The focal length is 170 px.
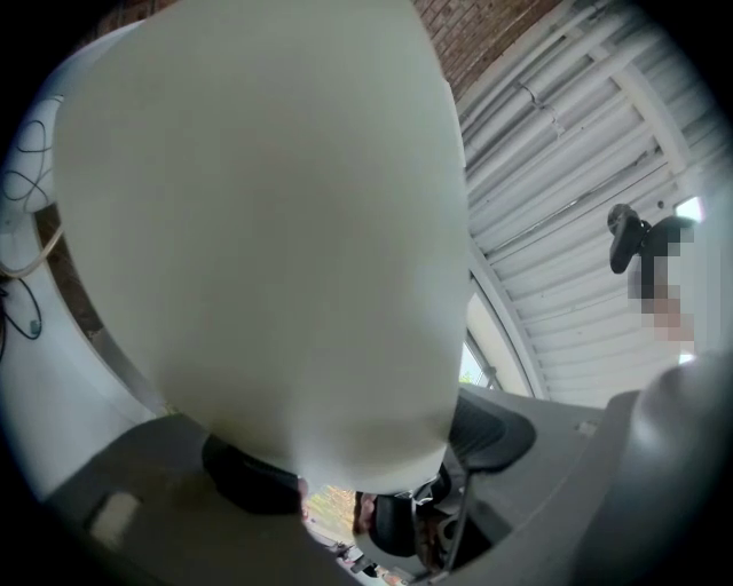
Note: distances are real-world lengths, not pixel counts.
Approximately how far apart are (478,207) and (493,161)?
1.854 feet

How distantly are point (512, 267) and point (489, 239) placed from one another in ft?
1.056

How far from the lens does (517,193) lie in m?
0.952

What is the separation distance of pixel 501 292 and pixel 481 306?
22.8cm

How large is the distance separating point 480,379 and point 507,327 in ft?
2.003

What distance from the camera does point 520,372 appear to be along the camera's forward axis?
4.310ft

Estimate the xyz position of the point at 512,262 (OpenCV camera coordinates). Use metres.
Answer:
(1.252, -0.286, 1.252)

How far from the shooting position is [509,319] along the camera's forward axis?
130.5 cm

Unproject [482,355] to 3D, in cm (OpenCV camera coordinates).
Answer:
(119.3, 63.8, 158.5)

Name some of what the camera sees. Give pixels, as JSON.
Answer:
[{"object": "board", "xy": [265, 230]}]

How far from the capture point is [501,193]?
3.397 ft

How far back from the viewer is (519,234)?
3.622 ft

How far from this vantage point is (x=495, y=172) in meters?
0.979

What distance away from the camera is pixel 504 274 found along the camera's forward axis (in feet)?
4.458

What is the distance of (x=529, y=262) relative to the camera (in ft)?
3.724
